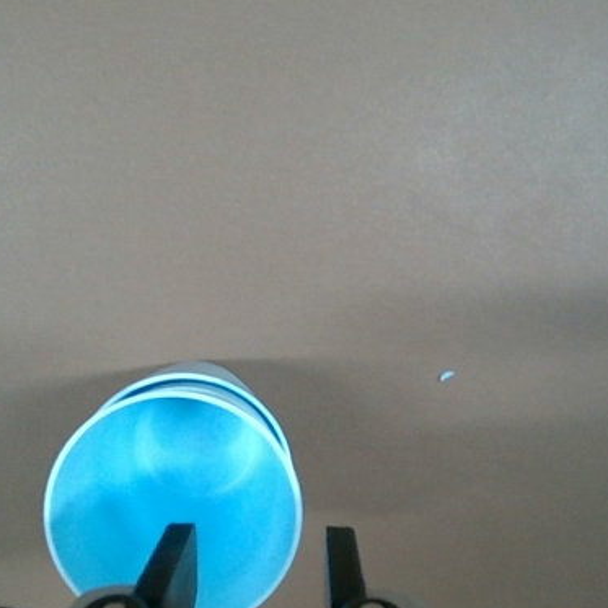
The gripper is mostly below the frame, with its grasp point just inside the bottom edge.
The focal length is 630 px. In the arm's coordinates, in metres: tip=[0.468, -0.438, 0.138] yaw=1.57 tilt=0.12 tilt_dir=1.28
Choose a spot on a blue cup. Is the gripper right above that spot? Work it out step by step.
Blue cup: at (183, 449)
Spot straight below the gripper: (245, 451)
Error right in the image ~ -0.028 m
Error up in the image ~ 0.001 m
Image right, in the arm's axes = (cos(yaw), sin(yaw)) = (cos(1.57), sin(1.57)) = (0.001, 1.000)
Image up, in the arm's axes = (-sin(yaw), cos(yaw)) = (-1.000, 0.001)
Move = error right * image right + error up * image up = -0.028 * (0.001, 1.000) + 0.001 * (-1.000, 0.001) = (-0.001, -0.028) m
Goal = tip + move = (0.468, -0.438) + (-0.001, -0.028) = (0.467, -0.466) m
Distance to move = sqrt((-0.001)**2 + (-0.028)**2) = 0.028 m
Lined up (within 0.02 m)? 0.028 >= 0.02, so no
